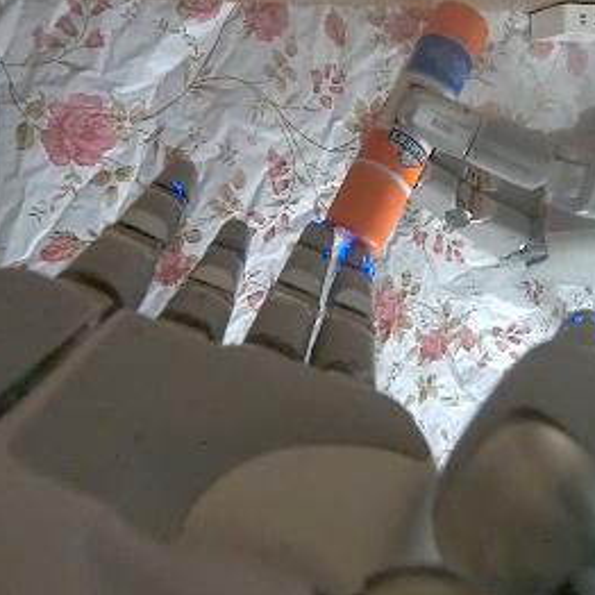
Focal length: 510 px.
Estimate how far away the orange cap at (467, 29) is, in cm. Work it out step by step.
Real size ≈ 2.7 cm
Edges: (433, 10), (487, 40)
Apparent size = √((487 − 433)² + (40 − 10)²) = 62 px
Distance from the camera = focal length × real size ÷ apparent size = 510 × 2.7 ÷ 62 = 22.2 cm
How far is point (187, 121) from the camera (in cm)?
64.2
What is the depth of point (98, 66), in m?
0.60
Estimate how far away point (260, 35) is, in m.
0.67
